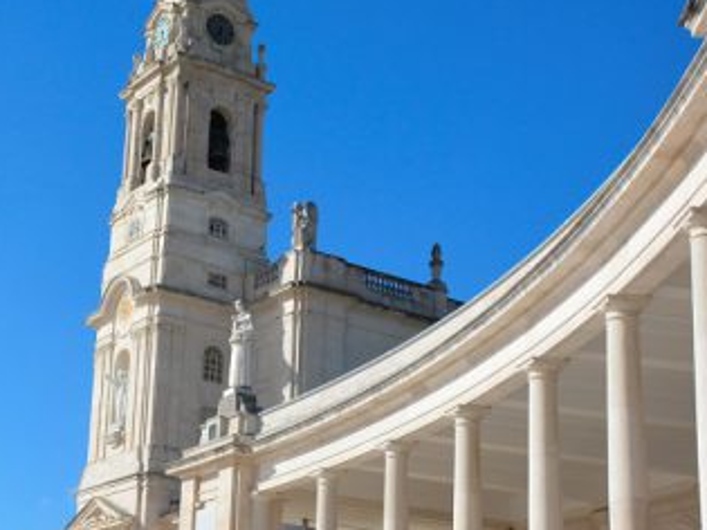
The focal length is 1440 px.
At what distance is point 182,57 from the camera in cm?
5888

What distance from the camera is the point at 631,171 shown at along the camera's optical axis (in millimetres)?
20179

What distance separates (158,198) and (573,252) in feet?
118

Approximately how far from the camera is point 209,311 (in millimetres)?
55452

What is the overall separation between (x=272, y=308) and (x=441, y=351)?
27.7m

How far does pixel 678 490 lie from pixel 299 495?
9.14m

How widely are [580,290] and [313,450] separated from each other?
11905 millimetres

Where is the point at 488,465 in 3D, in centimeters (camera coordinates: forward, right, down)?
(3386, 313, 469)

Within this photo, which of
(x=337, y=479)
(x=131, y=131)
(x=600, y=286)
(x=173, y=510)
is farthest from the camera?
(x=131, y=131)

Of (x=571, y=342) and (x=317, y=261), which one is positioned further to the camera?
(x=317, y=261)

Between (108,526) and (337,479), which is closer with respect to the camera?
(337,479)

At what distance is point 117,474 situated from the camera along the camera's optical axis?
54085 millimetres

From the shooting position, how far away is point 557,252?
2296cm

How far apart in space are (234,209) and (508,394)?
107ft

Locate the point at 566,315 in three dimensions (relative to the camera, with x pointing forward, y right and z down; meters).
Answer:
(23.22, 3.37, 0.81)

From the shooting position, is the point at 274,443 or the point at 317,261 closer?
the point at 274,443

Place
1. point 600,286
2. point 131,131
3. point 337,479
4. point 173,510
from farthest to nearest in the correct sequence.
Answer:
point 131,131 > point 173,510 > point 337,479 > point 600,286

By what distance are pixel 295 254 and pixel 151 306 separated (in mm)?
5890

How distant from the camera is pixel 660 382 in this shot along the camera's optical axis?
27.3m

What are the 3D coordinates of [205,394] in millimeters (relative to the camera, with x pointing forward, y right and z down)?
(54901, -5689, 4958)

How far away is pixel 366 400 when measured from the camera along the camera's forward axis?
30093 mm

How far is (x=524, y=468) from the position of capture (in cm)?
3412

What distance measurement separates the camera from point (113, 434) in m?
55.5
